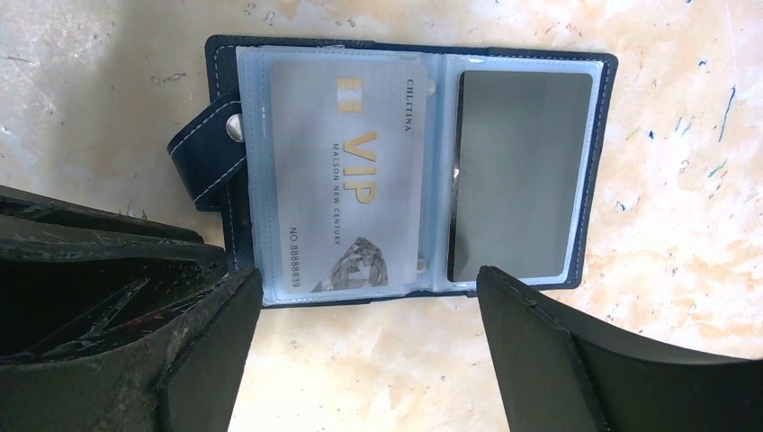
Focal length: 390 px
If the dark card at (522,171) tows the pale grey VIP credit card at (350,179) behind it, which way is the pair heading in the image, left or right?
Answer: Right
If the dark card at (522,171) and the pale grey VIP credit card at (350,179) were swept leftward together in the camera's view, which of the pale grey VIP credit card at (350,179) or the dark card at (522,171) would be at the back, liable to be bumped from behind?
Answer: The dark card
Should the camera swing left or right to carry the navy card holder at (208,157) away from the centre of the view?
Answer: Right
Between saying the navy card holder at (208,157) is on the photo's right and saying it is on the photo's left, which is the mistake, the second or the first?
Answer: The first
